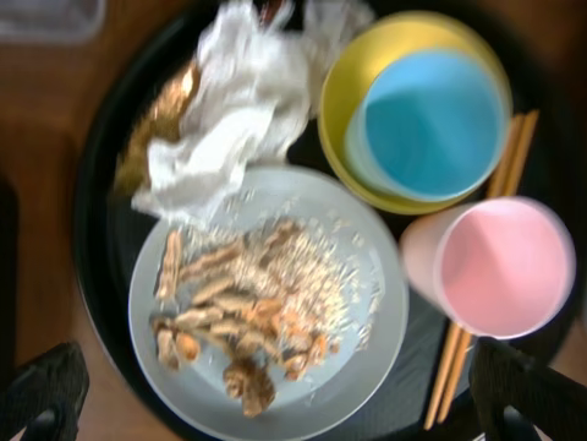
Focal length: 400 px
Query: In terms of distance to the camera, which is greater: the spot at pixel column 537, row 110 or the spot at pixel column 149, row 172?
Result: the spot at pixel column 537, row 110
Query: How far away does the spot at pixel column 86, row 221 sit from the point where this was shot?
Result: 259 mm
Query: Let me know the depth of the spot at pixel column 135, row 338.
Result: 256 mm
Query: i need the depth for the spot at pixel column 143, row 349
Result: 259 mm
